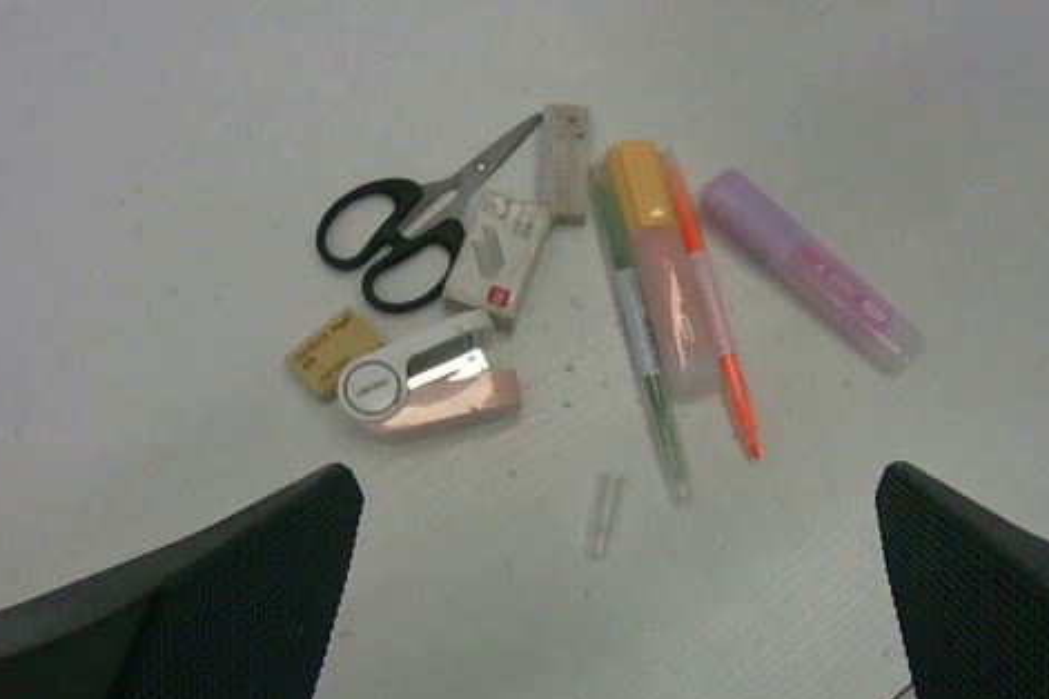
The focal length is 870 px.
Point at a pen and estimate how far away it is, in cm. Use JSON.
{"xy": [624, 281], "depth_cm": 37.3}
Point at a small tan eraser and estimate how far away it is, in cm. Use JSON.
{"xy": [346, 337], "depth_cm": 34.1}
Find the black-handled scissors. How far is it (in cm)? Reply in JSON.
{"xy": [410, 199], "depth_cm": 36.9}
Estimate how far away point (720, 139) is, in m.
0.408
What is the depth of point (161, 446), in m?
0.331
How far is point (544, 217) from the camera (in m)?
0.365
